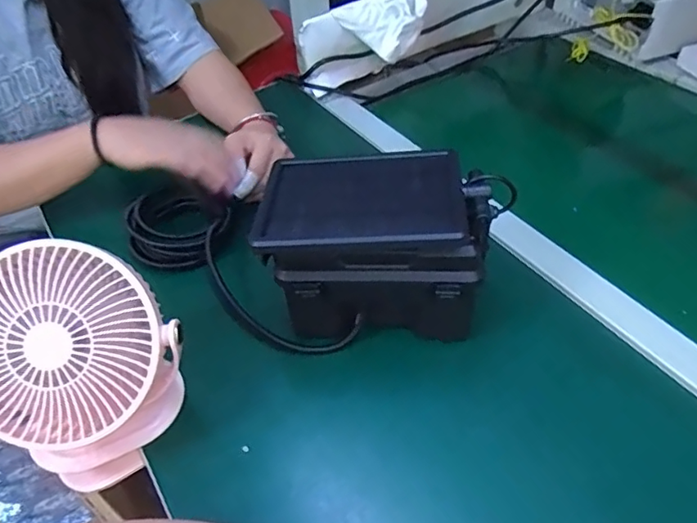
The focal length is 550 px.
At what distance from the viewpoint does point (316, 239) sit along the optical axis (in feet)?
1.34

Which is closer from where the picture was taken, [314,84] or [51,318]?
[51,318]

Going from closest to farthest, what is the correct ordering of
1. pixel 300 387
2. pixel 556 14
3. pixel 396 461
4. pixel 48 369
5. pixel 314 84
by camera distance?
pixel 48 369 → pixel 396 461 → pixel 300 387 → pixel 314 84 → pixel 556 14

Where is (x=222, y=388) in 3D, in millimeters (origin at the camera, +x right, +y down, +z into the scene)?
(-112, 113, 489)

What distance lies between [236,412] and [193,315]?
0.12 meters

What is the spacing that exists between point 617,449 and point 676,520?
0.186 feet

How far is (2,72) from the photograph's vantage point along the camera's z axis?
0.68 metres

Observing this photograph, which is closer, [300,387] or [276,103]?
[300,387]

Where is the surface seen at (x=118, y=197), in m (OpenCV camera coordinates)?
(-0.261, -0.073, 0.622)

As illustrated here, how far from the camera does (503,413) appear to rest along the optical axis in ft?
1.49

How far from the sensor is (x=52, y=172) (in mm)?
603

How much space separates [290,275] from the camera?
0.45 meters

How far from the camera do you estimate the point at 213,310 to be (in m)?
0.55

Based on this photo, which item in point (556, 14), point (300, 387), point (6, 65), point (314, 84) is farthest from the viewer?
point (556, 14)

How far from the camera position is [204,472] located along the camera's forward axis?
432 millimetres

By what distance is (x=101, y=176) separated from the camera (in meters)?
0.60

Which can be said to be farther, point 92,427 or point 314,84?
point 314,84

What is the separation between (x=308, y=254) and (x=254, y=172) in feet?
0.74

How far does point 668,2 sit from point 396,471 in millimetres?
732

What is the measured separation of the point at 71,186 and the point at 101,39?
10.40 inches

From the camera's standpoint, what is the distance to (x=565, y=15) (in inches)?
37.08

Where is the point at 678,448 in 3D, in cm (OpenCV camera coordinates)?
(24.3, 13.8, 40.5)

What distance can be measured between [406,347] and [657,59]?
0.64 meters
